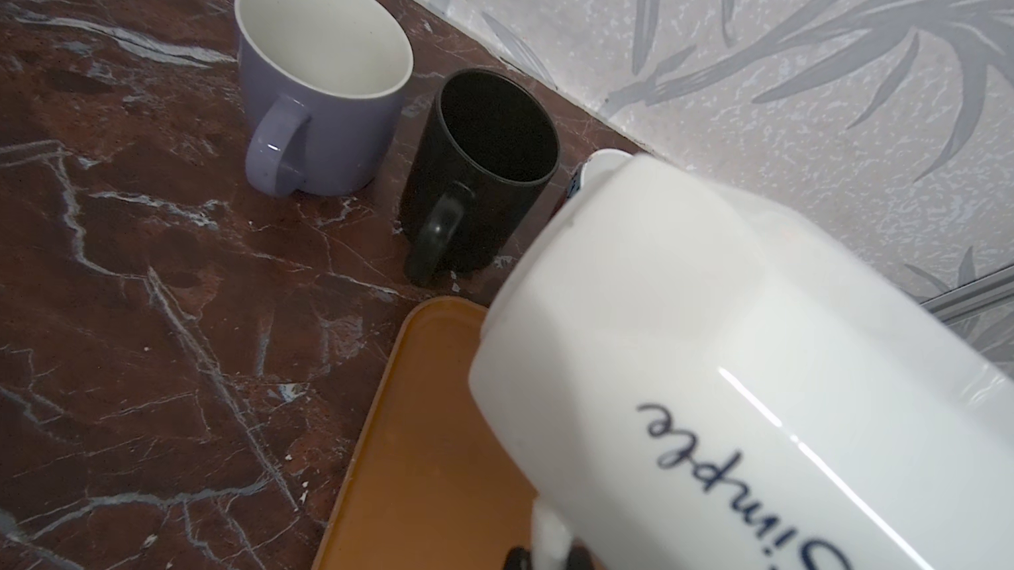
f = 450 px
Input: Does the black mug seen at (467, 192) measure wider than 17 centimetres across?
Output: No.
Input: Which is at less depth: the lilac mug seen at (325, 48) or the white mug seen at (886, 547)?
Output: The white mug.
Input: What's the spatial distance between the white mug seen at (886, 547) and the black mug seen at (467, 192)?
Output: 23.6 centimetres.
Input: i need the depth for the black mug seen at (467, 192)
Output: 25.4 centimetres.
